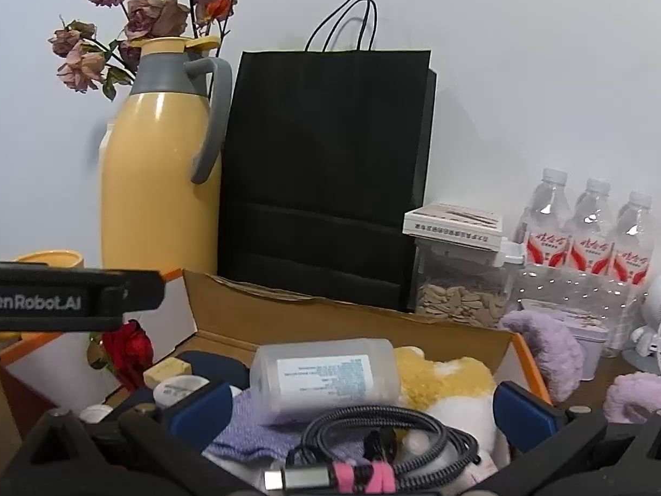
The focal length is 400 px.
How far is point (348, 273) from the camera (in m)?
0.464
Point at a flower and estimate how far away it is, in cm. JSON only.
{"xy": [80, 71], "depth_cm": 36.8}
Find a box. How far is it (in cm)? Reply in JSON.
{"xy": [212, 314], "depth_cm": 37.9}
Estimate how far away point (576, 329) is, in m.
0.389
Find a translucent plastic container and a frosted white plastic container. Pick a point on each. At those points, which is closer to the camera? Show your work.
Translucent plastic container: at (463, 285), depth ~ 42.0 cm
Frosted white plastic container: at (296, 380), depth ~ 21.5 cm
Compare the depths: 21.5 < 42.0
Closer to the camera: frosted white plastic container
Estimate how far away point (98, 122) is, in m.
0.642
